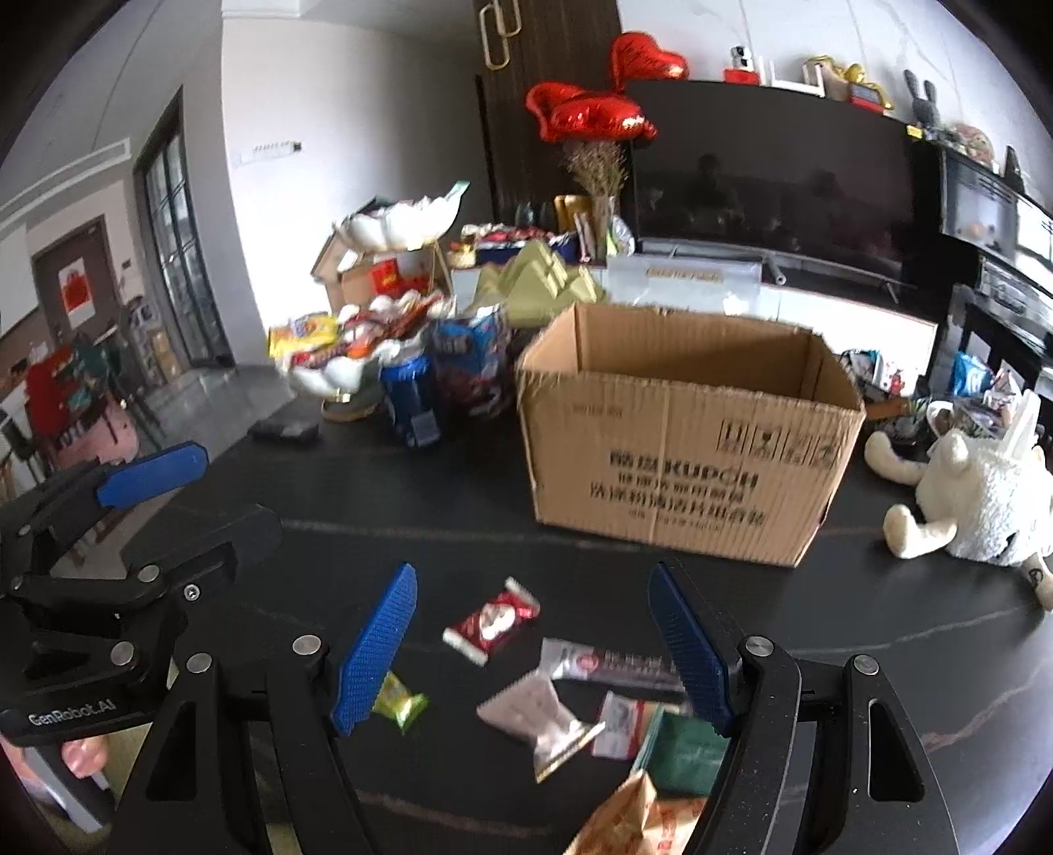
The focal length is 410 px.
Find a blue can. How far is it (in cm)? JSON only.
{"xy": [411, 393], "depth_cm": 42.4}
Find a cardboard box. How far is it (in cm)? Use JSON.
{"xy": [689, 431], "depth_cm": 24.0}
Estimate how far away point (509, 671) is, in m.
0.247
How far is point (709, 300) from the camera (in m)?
0.454
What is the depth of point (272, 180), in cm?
150.6
